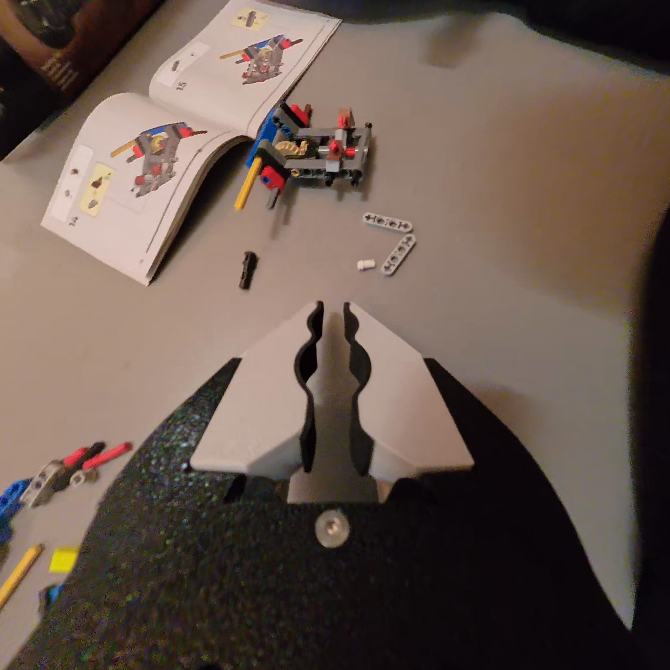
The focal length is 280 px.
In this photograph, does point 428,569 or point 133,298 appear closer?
point 428,569

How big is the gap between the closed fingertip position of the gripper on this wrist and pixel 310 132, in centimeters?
12.9

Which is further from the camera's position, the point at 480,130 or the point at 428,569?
the point at 480,130

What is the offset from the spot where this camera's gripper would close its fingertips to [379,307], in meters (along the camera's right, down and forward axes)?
(0.026, -0.002, 0.014)

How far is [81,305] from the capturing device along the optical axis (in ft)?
0.596

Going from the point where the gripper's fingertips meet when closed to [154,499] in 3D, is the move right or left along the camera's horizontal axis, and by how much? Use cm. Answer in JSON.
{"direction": "left", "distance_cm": 3.7}

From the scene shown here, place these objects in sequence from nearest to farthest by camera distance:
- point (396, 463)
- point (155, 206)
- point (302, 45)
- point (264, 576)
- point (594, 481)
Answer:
point (264, 576)
point (396, 463)
point (594, 481)
point (155, 206)
point (302, 45)

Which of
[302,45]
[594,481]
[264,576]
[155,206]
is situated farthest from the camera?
[302,45]

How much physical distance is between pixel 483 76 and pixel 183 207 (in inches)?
9.15

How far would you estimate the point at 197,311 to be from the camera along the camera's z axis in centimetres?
17.5

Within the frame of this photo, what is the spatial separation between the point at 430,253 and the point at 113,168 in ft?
0.713

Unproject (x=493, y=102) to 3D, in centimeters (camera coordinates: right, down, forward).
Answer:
(11.2, -16.4, 19.9)

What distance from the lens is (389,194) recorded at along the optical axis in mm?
186

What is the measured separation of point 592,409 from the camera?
0.144 metres

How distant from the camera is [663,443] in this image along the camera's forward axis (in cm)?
13.6

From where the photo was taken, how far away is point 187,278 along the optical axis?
0.596 feet

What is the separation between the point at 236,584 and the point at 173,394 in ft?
0.467

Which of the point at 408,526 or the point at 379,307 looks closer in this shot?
the point at 408,526

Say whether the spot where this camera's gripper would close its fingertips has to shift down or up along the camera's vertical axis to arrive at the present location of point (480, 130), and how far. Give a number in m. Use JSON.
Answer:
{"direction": "up", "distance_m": 0.127}

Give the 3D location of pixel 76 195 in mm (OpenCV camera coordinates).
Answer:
(-179, -97, 194)

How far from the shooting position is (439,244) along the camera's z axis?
0.572ft

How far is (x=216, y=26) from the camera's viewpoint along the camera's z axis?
0.239 metres

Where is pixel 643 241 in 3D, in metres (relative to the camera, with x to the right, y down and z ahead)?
(0.180, -0.055, 0.164)

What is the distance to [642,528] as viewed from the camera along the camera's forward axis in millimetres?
129

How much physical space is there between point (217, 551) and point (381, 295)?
144 millimetres

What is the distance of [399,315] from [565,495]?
11.8 cm

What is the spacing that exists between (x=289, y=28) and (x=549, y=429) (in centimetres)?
34.7
